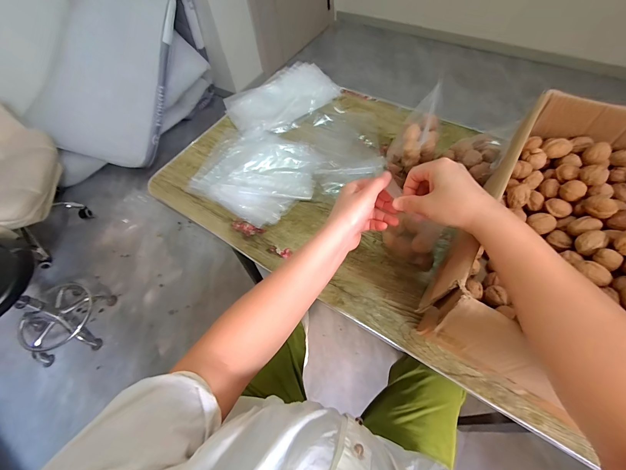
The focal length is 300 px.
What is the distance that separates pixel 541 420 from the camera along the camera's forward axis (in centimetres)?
39.9

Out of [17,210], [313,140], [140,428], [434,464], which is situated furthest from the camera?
[17,210]

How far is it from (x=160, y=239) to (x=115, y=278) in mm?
285

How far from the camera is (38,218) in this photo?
52.09 inches

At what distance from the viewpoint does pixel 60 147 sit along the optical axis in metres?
1.461

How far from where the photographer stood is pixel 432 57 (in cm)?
224.5

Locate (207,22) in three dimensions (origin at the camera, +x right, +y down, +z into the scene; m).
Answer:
(-0.570, -1.153, 1.619)

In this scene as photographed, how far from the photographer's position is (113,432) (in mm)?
249

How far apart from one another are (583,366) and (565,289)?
0.197 feet

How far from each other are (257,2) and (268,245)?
168.6 centimetres

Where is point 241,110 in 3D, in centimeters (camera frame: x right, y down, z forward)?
(-18.6, -32.2, 77.3)

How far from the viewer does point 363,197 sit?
38.8 cm

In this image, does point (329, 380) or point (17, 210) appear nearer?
point (329, 380)

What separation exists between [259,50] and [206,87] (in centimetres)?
39.2

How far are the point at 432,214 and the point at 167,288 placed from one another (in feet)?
4.499

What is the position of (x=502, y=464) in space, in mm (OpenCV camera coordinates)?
(590, 714, 929)

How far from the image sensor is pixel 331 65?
234.7cm

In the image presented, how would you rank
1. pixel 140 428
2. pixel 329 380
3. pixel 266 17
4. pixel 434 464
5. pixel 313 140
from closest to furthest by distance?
pixel 140 428, pixel 434 464, pixel 313 140, pixel 329 380, pixel 266 17

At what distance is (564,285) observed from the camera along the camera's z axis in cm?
25.2

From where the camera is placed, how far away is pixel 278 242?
58.3 centimetres

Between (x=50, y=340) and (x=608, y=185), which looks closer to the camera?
(x=608, y=185)

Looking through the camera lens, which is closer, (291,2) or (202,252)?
(202,252)

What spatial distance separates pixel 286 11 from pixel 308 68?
4.497ft
